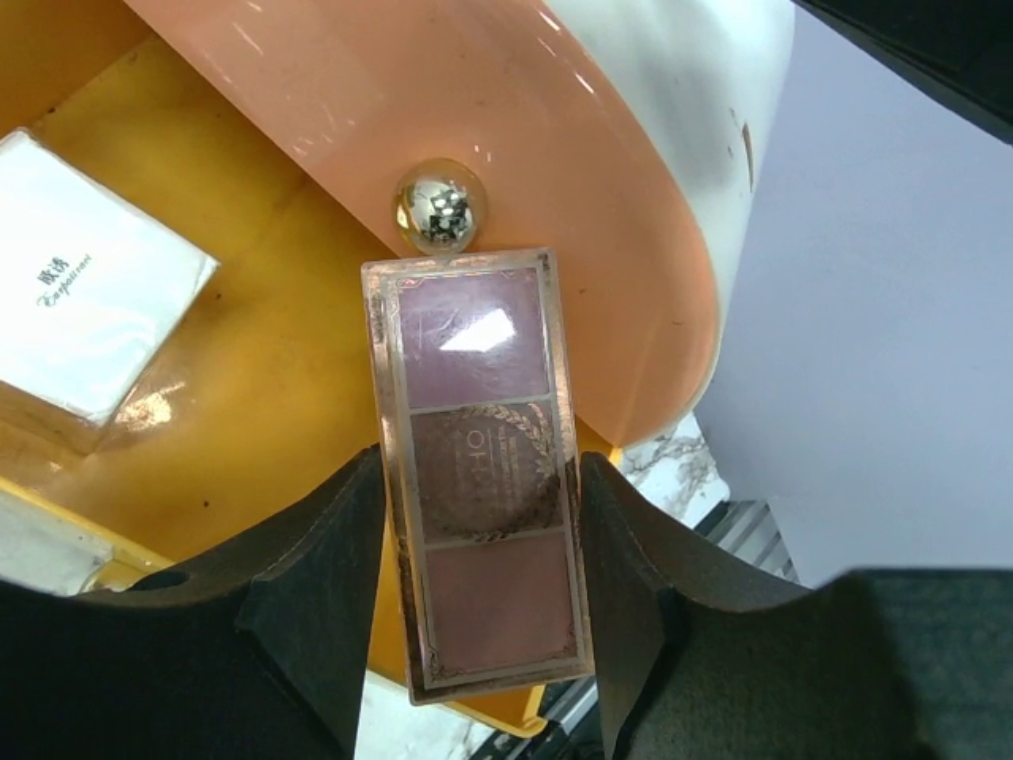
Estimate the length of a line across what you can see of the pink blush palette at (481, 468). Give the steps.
Actual size ≈ 10.3 cm
Opposite edges: (458, 256), (505, 688)
Size in the image = √((505 − 458)² + (688 − 256)²) = 435 px
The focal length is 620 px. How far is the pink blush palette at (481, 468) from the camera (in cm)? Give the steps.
Distance = focal length × actual size ÷ size in the image = 620 × 10.3 ÷ 435 = 14.7 cm
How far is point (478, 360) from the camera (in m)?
0.149
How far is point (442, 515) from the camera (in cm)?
14.7
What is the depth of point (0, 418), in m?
0.173
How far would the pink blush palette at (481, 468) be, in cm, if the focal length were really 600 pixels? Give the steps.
Distance = focal length × actual size ÷ size in the image = 600 × 10.3 ÷ 435 = 14.2 cm
